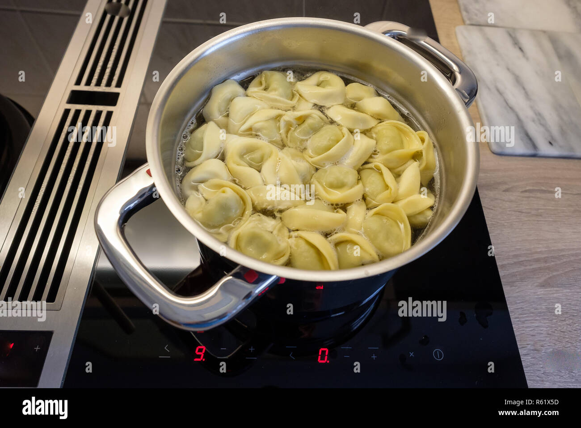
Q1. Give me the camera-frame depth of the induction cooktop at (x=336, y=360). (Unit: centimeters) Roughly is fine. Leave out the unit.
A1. 38

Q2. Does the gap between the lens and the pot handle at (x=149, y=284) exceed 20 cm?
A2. Yes

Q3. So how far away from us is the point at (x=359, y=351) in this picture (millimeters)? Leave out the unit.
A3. 384

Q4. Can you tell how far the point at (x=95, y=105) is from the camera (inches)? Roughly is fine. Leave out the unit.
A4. 19

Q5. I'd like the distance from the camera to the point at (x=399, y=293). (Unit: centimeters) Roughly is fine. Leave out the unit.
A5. 41

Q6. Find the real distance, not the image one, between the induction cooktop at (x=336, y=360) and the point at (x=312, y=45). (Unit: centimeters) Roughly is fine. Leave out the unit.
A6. 28

